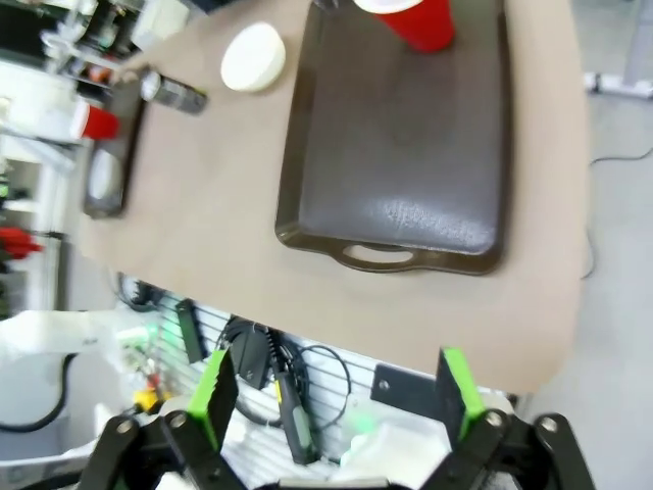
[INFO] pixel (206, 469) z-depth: 77 millimetres
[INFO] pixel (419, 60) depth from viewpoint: 397 millimetres
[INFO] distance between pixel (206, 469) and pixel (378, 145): 400 millimetres
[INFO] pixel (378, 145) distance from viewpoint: 424 millimetres
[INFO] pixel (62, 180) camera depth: 3583 millimetres
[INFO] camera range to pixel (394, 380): 537 millimetres
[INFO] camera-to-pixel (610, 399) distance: 909 millimetres
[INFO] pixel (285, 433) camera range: 666 millimetres
